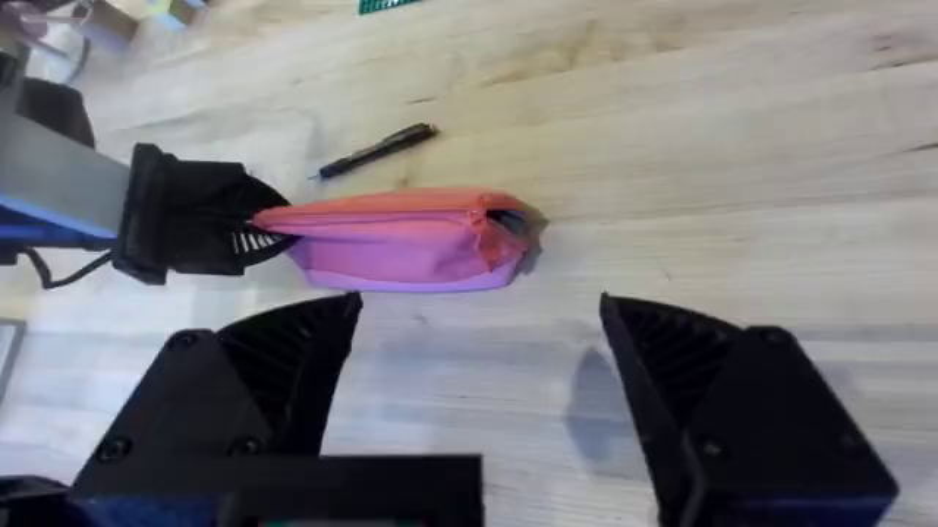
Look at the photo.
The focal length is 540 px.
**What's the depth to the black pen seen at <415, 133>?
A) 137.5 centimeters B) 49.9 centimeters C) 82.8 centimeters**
B

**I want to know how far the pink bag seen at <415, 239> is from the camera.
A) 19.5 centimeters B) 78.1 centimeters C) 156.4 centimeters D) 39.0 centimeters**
D

